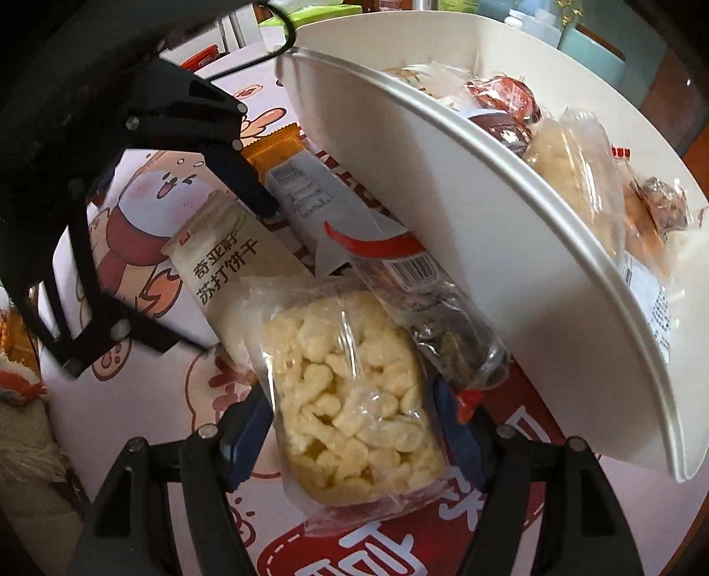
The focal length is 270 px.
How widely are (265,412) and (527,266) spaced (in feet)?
0.34

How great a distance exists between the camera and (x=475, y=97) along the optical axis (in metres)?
0.13

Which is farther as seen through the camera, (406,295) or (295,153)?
(295,153)

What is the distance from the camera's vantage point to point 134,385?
0.423 ft

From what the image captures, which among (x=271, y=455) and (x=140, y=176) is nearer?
(x=271, y=455)

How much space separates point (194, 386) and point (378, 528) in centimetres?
12.4

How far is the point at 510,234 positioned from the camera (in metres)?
0.07

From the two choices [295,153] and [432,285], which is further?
[295,153]

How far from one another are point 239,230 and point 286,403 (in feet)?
0.32

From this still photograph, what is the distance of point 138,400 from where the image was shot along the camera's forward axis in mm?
126

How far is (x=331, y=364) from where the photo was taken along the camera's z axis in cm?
9.3

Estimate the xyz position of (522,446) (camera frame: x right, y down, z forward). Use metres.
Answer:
(0.052, 0.044, 0.064)

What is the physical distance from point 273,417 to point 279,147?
16.6 centimetres

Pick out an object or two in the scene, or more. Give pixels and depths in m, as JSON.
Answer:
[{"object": "puffed-snack bag", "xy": [355, 399], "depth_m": 0.089}, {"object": "white tray", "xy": [510, 248], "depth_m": 0.077}, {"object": "bench", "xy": [146, 399], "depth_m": 0.126}]

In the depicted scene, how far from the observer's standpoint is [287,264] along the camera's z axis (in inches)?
5.09

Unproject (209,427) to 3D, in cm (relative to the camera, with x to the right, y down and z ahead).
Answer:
(-4.8, 4.0, 7.4)

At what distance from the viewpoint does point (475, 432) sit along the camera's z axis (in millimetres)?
73

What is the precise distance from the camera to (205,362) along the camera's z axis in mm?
132
